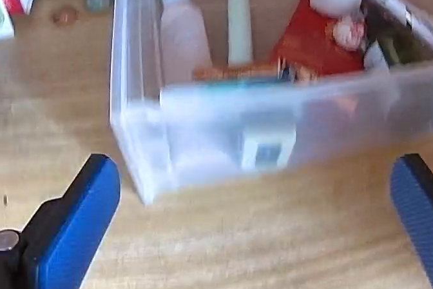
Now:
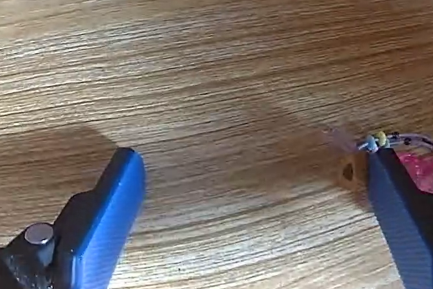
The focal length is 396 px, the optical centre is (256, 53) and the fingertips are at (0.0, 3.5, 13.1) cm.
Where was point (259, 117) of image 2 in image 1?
out of view
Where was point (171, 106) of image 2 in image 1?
out of view
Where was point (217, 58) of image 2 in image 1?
[256, 268]
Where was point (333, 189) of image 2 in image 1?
out of view
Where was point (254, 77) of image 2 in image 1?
[285, 283]
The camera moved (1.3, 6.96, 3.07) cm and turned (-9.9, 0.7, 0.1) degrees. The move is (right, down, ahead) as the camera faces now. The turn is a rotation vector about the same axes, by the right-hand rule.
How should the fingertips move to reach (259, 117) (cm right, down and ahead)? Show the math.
In image 1: out of view, so can't triangulate
Depth by eye ≈ 14.0 cm
Right of the camera = (x - centre x) * depth / focal length = (259 - 256) * 14.0 / 396 = 0.1 cm
Down from the camera = (y - centre y) * depth / focal length = (117 - 53) * 14.0 / 396 = 2.3 cm
Offset = (right, down, depth) - fingertips = (0.1, 2.3, 14.0) - (0.0, 3.5, 13.1) = (0.1, -1.2, 0.9) cm
Is that point where the fingertips would close? maybe
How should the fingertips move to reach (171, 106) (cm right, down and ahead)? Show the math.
In image 1: out of view, so can't triangulate
Depth by eye ≈ 14.0 cm
Right of the camera = (x - centre x) * depth / focal length = (171 - 256) * 14.0 / 396 = -3.0 cm
Down from the camera = (y - centre y) * depth / focal length = (106 - 53) * 14.0 / 396 = 1.9 cm
Offset = (right, down, depth) - fingertips = (-3.0, 1.9, 14.0) - (0.0, 3.5, 13.1) = (-3.0, -1.6, 0.9) cm
Is that point where the fingertips would close? maybe
